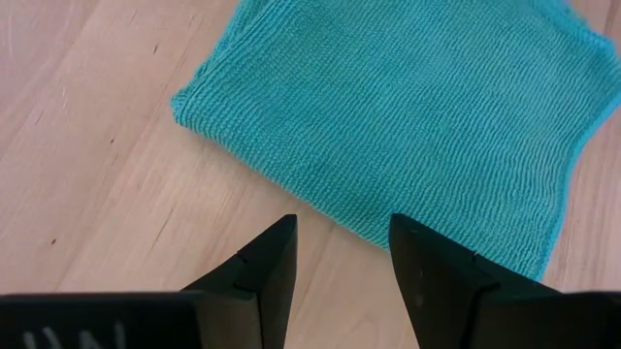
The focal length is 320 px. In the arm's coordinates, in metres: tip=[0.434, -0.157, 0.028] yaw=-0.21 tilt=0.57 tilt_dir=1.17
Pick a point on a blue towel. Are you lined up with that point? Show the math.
Blue towel: pixel (417, 108)
Spot straight below the gripper: (329, 235)
Error right in the picture: about 0.038 m
Error up in the picture: about 0.055 m
Picture right, in the arm's axes = (cos(yaw), sin(yaw)) = (cos(-0.21), sin(-0.21)) = (0.978, -0.208)
Picture up, in the arm's axes = (-sin(yaw), cos(yaw)) = (0.208, 0.978)
Move = error right * picture right + error up * picture up = 0.038 * (0.978, -0.208) + 0.055 * (0.208, 0.978) = (0.049, 0.046) m
Goal = tip + move = (0.434, -0.157) + (0.049, 0.046) = (0.483, -0.111) m
Length of the move = sqrt(0.049^2 + 0.046^2) = 0.067 m
Lined up (within 0.02 m)? 0.067 >= 0.02, so no
